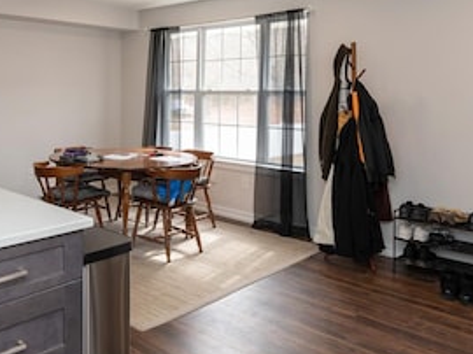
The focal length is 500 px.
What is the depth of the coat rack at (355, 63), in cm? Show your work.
Endpoints: (355, 41), (358, 79)
Physical span ≈ 31.7 cm
Span in pixels = √((358 - 355)² + (79 - 41)²) = 38 px
Depth = focal length · physical span / span in pixels = 500 · 31.7 / 38 = 417.1 cm
